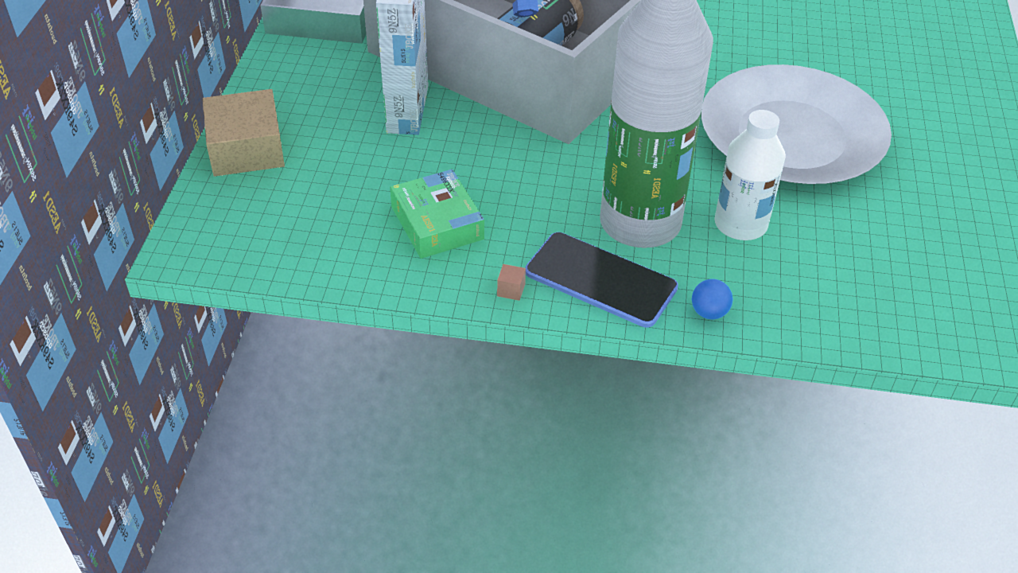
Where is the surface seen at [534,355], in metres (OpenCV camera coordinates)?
(0.047, 0.128, 2.148)

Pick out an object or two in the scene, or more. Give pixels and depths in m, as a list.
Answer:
- ball (712, 298): 1.115 m
- box (437, 213): 1.197 m

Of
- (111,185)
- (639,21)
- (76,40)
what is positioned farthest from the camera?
(111,185)

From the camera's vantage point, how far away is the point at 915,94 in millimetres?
1397

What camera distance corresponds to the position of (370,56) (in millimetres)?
1433

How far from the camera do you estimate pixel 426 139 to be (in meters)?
1.325

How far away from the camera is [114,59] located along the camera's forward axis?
1.510 metres

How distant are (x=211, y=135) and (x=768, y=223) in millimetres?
606

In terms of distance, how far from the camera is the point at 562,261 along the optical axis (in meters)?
1.183

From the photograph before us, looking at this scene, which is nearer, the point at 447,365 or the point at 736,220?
the point at 736,220

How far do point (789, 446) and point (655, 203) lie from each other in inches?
38.84

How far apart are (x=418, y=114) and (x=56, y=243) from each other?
0.484m

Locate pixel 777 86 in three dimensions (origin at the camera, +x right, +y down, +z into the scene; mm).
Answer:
(322, -240, 1385)

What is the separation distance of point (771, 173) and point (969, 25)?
52.9 centimetres

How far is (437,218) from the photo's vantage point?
1192 millimetres

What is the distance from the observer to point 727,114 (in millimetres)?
1349

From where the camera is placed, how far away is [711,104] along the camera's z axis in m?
1.345

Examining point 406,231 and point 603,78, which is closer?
point 406,231
